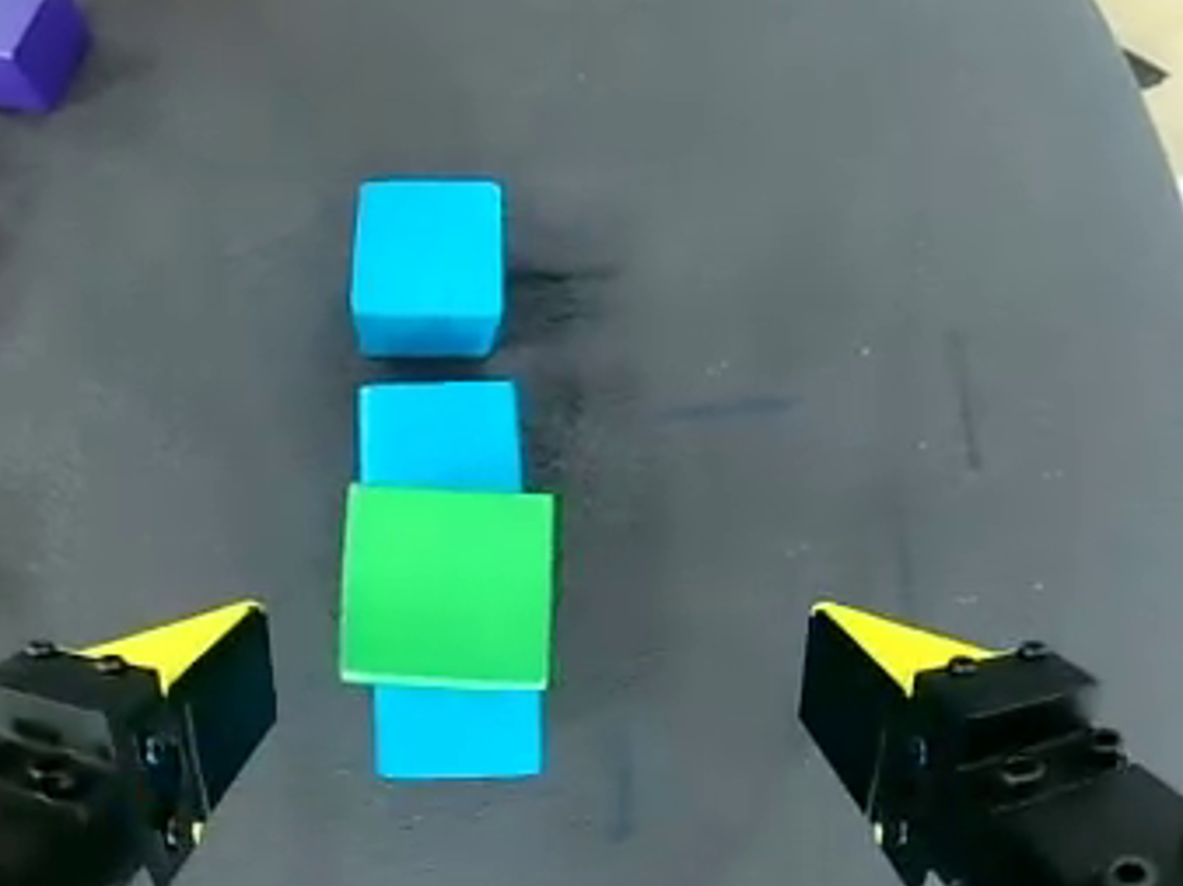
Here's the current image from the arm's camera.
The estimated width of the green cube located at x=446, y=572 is 0.030 m.
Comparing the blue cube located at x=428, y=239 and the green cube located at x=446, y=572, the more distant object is the blue cube.
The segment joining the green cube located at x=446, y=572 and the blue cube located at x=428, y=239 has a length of 0.072 m.
